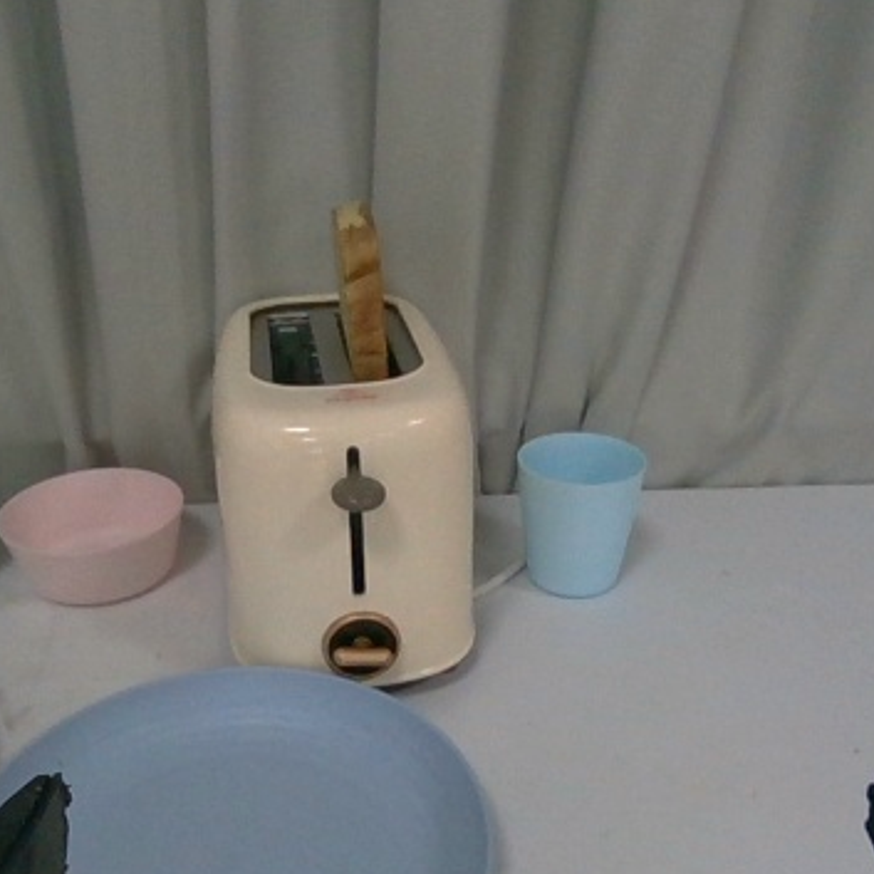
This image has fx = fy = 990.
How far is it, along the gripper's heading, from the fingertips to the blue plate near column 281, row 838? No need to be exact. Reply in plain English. I'd say 24 centimeters.
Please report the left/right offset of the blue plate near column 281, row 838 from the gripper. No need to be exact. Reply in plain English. For the blue plate near column 281, row 838: 4 centimeters left.
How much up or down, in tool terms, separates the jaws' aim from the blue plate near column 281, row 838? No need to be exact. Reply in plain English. Around 26 centimeters down, I think.
